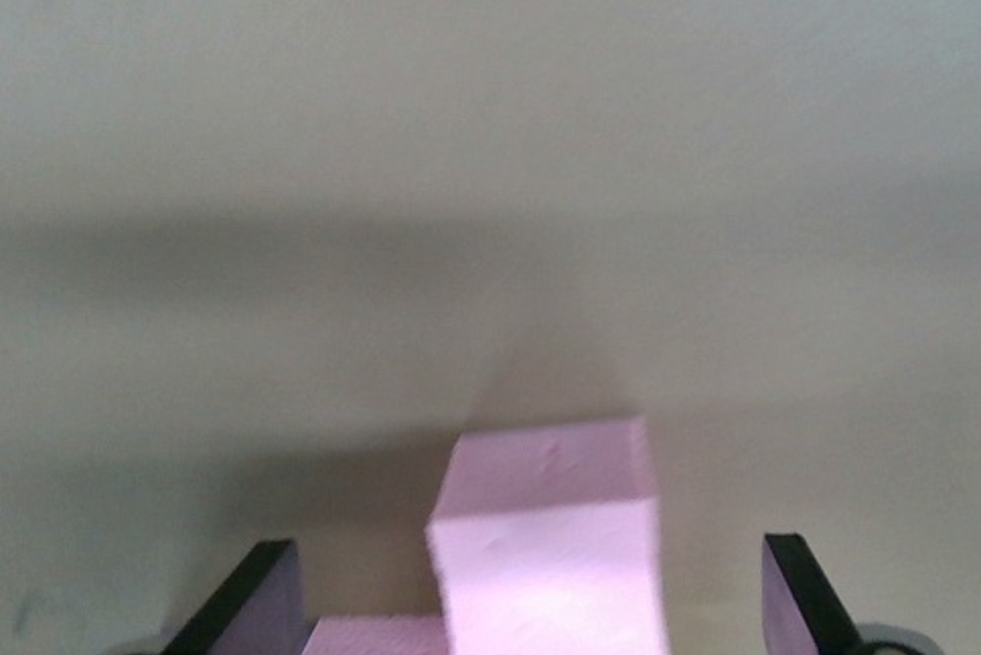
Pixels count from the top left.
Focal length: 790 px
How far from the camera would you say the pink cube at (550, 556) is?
Maybe 21.4 centimeters.

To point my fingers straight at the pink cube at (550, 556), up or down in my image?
Shift down, then it points at the pink cube at (550, 556).

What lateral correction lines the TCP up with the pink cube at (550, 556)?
About 0.2 centimeters to the right.

